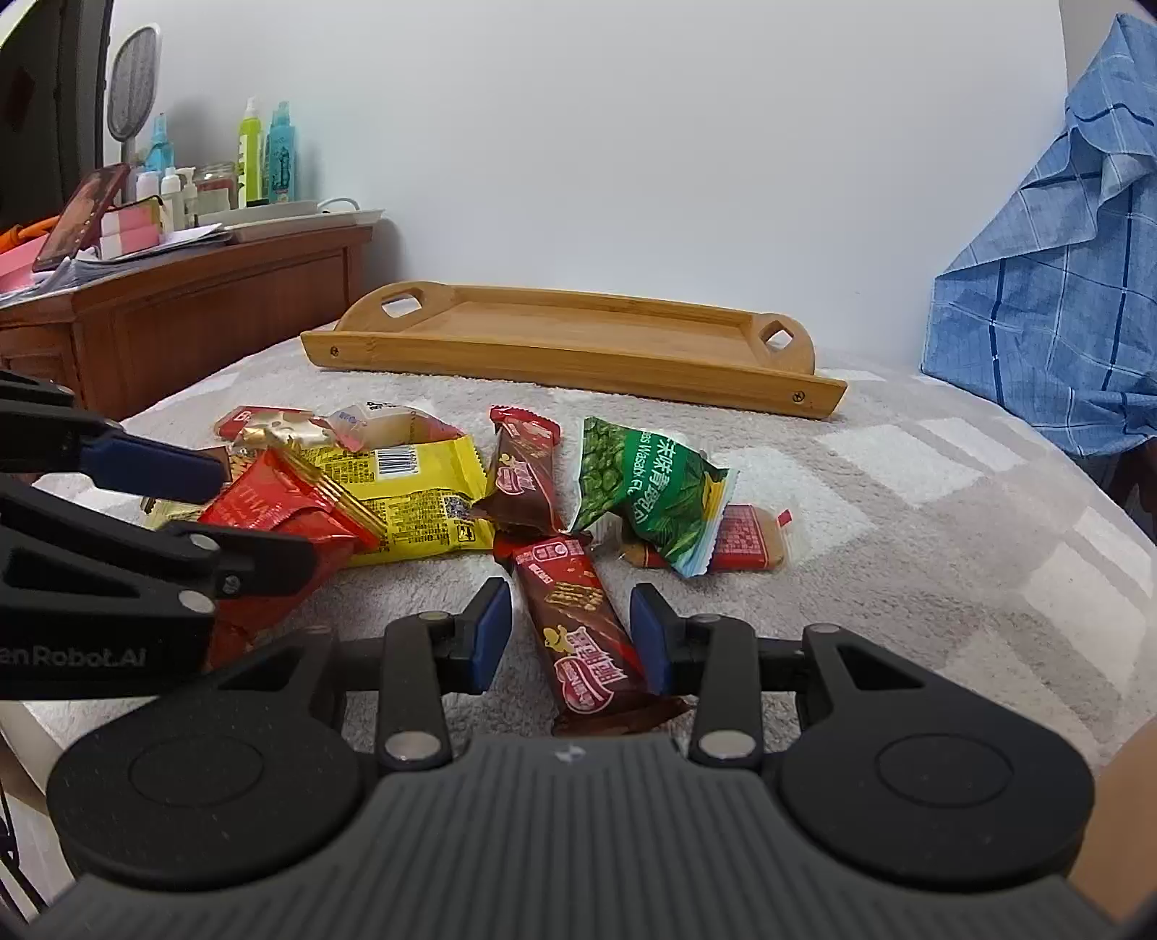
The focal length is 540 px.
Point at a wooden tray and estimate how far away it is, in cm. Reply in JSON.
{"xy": [636, 327], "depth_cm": 49.8}
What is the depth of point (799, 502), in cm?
23.4
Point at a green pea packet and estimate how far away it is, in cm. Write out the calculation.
Position in the image: (672, 497)
Endpoints: (580, 474), (719, 521)
Apparent size = √((719 − 580)² + (521 − 474)²) = 147 px
Physical size ≈ 5.4 cm
Depth = focal length × physical size ÷ apparent size = 540 × 5.4 ÷ 147 = 19.8 cm
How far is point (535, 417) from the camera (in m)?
0.262
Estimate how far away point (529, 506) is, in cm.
19.7
